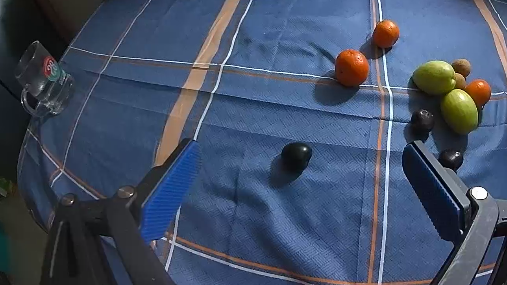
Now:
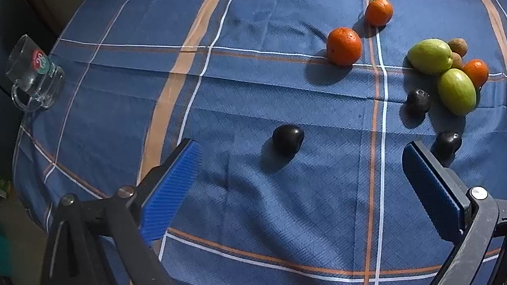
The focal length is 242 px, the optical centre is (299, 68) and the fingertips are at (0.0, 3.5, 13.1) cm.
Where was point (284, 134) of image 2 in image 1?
[293, 152]
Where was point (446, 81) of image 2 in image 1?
[449, 102]
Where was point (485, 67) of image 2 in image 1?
[488, 87]
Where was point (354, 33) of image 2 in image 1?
[361, 55]
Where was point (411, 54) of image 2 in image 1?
[416, 75]
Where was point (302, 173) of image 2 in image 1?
[310, 189]
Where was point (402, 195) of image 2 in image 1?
[405, 209]
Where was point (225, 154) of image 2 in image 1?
[235, 169]
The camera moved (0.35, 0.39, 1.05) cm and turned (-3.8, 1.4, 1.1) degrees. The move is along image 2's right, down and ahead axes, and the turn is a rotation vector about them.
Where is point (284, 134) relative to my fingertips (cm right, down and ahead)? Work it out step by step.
Match in image 1: (293, 152)
Lens distortion: small
With the camera's turn undone = (293, 152) rotated by (3.8, -1.4, -1.1) degrees = (289, 135)
Parallax in x = 289 − 284 = 5 px, too small to triangulate
Estimated depth ≈ 20.6 cm
Right of the camera ≈ -1.3 cm
Down from the camera ≈ 5.8 cm
From the fingertips = (right, down, depth) − fingertips = (-1.3, 5.8, 20.6) − (0.0, 3.5, 13.1) = (-1.3, 2.3, 7.5) cm
Between the fingers? no
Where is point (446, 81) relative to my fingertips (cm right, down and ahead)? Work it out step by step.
Match in image 1: (449, 102)
Lens distortion: too large to triangulate
Estimated depth ≈ 21.4 cm
Right of the camera ≈ 15.0 cm
Down from the camera ≈ 1.3 cm
From the fingertips = (right, down, depth) − fingertips = (15.0, 1.3, 21.4) − (0.0, 3.5, 13.1) = (15.0, -2.2, 8.3) cm
Between the fingers? no
